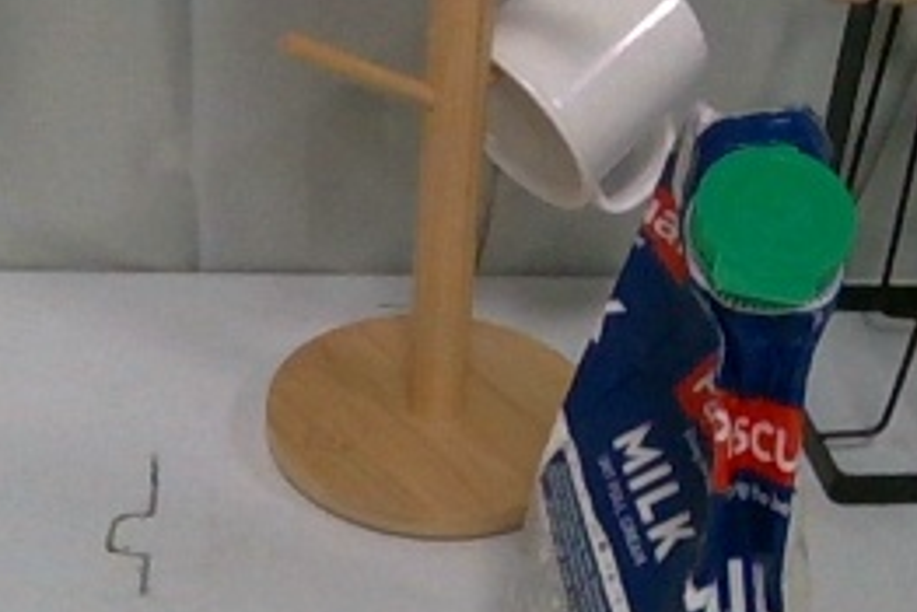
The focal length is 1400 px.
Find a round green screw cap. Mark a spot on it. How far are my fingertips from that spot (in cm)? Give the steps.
Where the fingertips would meet: at (455, 567), depth: about 10.2 cm
Round green screw cap: at (771, 208), depth: about 26.7 cm
Ahead = object depth - fingertip depth = 26.7 - 10.2 = 16.5 cm
Right of the fingertips: about 7.5 cm
Down from the fingertips: about -3.4 cm
Distance = sqrt(ahead^2 + right^2 + down^2) = sqrt(16.5^2 + 7.5^2 + (-3.4)^2) = 18.4 cm
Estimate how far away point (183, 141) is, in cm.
57.8
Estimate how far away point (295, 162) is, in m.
0.58
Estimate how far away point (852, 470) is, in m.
0.51
